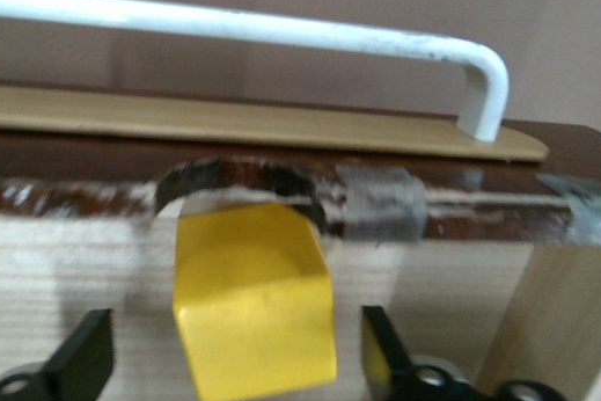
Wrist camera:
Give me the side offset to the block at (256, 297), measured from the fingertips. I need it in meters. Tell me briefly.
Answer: Should be 0.007 m right.
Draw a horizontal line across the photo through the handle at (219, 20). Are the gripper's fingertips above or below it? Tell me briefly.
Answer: In the photo, the gripper's fingertips are below the handle at (219, 20).
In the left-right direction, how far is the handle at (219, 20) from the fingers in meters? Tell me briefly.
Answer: 0.002 m left.
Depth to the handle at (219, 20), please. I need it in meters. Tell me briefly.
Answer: 0.118 m, roughly.
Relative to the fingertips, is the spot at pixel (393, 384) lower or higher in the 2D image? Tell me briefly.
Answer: The spot at pixel (393, 384) is lower in the 2D image.
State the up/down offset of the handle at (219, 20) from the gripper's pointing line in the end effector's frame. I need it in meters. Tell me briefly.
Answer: Roughly 0.100 m up.
